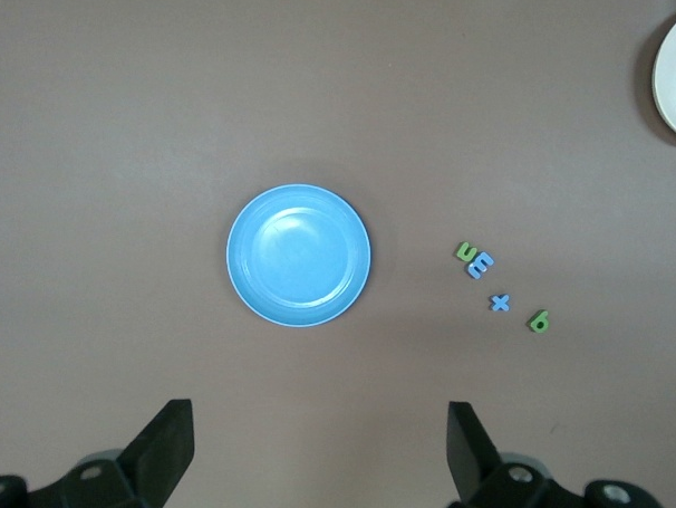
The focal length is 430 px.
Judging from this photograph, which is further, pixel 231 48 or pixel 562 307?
pixel 562 307

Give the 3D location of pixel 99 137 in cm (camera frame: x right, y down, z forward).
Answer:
(-33.1, -16.1, 60.7)

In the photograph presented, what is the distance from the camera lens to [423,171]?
619 mm

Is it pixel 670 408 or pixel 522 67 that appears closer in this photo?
pixel 522 67

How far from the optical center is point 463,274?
63.4 cm

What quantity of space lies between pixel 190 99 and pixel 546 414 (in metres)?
0.705

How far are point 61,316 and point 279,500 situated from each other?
428 millimetres

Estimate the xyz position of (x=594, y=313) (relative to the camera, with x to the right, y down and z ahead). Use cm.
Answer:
(39.0, 9.0, 64.3)

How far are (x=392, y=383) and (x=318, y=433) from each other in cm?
13.7

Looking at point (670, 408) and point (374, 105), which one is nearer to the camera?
point (374, 105)

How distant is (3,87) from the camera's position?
1.963ft

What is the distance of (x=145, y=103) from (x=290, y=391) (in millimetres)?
460

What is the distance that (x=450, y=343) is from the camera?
64.3 centimetres

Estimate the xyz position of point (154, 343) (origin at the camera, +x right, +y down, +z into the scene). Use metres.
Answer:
(-0.269, 0.131, 0.636)

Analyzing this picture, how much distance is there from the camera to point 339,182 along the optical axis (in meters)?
0.619

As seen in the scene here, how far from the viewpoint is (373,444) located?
65.6cm

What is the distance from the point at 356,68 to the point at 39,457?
0.738 m

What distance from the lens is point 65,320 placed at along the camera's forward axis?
0.630 metres

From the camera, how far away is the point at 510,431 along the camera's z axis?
25.93 inches

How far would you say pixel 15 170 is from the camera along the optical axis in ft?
1.998

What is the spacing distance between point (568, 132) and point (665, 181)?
167mm
